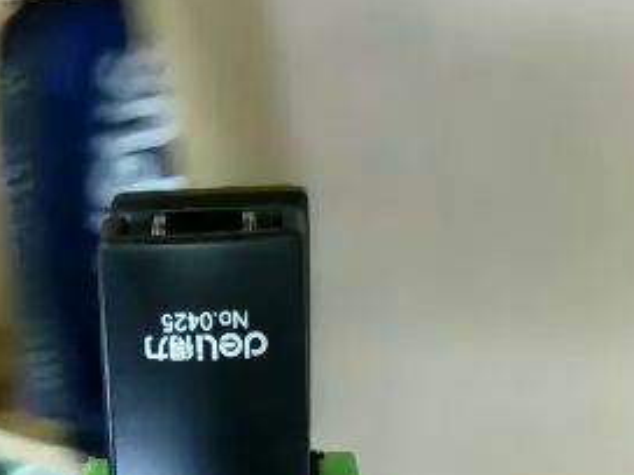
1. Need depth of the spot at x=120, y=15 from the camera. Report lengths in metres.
0.326 metres
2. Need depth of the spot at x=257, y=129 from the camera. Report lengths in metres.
0.354 metres
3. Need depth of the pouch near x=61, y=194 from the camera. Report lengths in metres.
0.328 metres
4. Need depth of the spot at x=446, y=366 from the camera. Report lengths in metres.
0.391 metres
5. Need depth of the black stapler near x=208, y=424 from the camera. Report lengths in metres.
0.113 metres
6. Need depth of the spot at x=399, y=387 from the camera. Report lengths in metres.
0.405 metres
